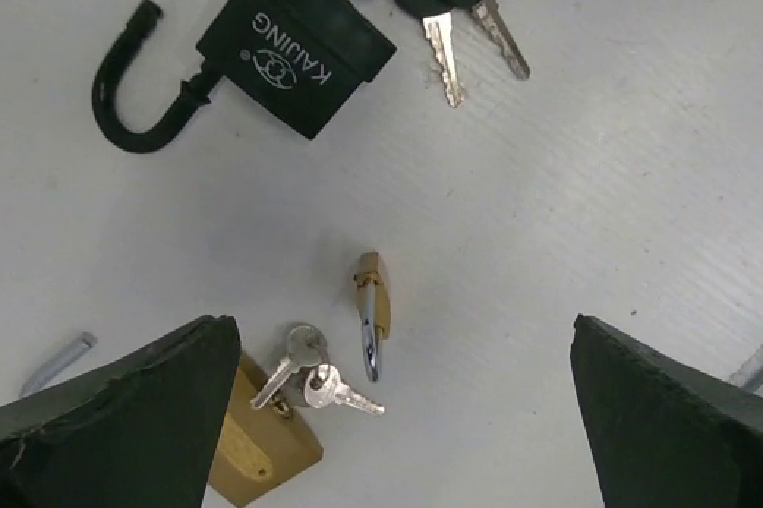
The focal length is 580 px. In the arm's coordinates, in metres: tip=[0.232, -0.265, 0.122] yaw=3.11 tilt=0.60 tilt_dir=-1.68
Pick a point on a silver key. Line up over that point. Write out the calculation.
Silver key: at (327, 390)
Going straight down, the gripper lands at: (392, 233)
Error right in the image ≈ -0.030 m
Error up in the image ≈ -0.071 m
Image right, in the arm's axes = (cos(yaw), sin(yaw)) = (cos(3.11), sin(3.11)) = (-1.000, 0.032)
Image up, in the arm's axes = (-sin(yaw), cos(yaw)) = (-0.032, -1.000)
Move = error right × image right + error up × image up = -0.030 × (-1.000, 0.032) + (-0.071) × (-0.032, -1.000) = (0.032, 0.070) m
Target = tip + move = (0.232, -0.265) + (0.032, 0.070) = (0.264, -0.195) m
Distance to move = √(0.032² + 0.070²) = 0.077 m
Lined up before the move (within 0.02 m)? 0.077 ≥ 0.02, so no
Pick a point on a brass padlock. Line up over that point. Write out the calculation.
Brass padlock: at (268, 444)
Going straight down, the gripper lands at: (392, 233)
Error right in the image ≈ -0.056 m
Error up in the image ≈ -0.094 m
Image right, in the arm's axes = (cos(yaw), sin(yaw)) = (cos(3.11), sin(3.11)) = (-1.000, 0.032)
Image up, in the arm's axes = (-sin(yaw), cos(yaw)) = (-0.032, -1.000)
Move = error right × image right + error up × image up = -0.056 × (-1.000, 0.032) + (-0.094) × (-0.032, -1.000) = (0.059, 0.092) m
Target = tip + move = (0.232, -0.265) + (0.059, 0.092) = (0.291, -0.173) m
Distance to move = √(0.059² + 0.092²) = 0.109 m
Lined up before the move (within 0.02 m)? 0.109 ≥ 0.02, so no
